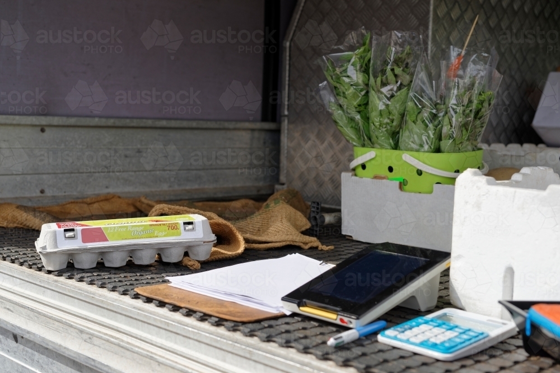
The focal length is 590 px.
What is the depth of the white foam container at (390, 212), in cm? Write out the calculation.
Edges: (340, 205), (453, 218)
Real size ~ 27.0 cm
Apparent size = sqrt((453 - 340)**2 + (218 - 205)**2) = 114 px
Distance from the camera = focal length * real size / apparent size = 590 * 27.0 / 114 = 139.7 cm
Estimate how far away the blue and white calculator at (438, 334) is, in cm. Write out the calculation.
Edges: (377, 338), (516, 328)
Real size ~ 18.4 cm
Apparent size = sqrt((516 - 377)**2 + (338 - 328)**2) = 139 px
Distance from the camera = focal length * real size / apparent size = 590 * 18.4 / 139 = 78.1 cm
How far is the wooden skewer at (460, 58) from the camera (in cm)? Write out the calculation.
Edges: (477, 14), (452, 78)
Real size ~ 15.8 cm
Apparent size = sqrt((477 - 452)**2 + (78 - 14)**2) = 69 px
Distance from the camera = focal length * real size / apparent size = 590 * 15.8 / 69 = 135.1 cm
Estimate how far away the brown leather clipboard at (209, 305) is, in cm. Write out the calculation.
Edges: (137, 287), (267, 319)
Real size ~ 20.5 cm
Apparent size = sqrt((267 - 137)**2 + (319 - 287)**2) = 134 px
Distance from the camera = focal length * real size / apparent size = 590 * 20.5 / 134 = 90.3 cm
